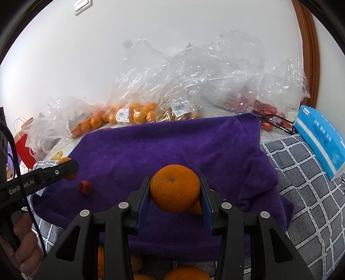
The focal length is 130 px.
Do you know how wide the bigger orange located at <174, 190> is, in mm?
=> That'd be about 38 mm.
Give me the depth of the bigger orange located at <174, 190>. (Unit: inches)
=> Roughly 3.6 in.
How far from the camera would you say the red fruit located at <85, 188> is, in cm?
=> Looks like 15.9 cm.
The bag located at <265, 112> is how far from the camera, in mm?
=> The bag located at <265, 112> sits about 247 mm away.
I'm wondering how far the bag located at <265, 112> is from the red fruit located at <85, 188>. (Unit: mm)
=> Looks like 379 mm.
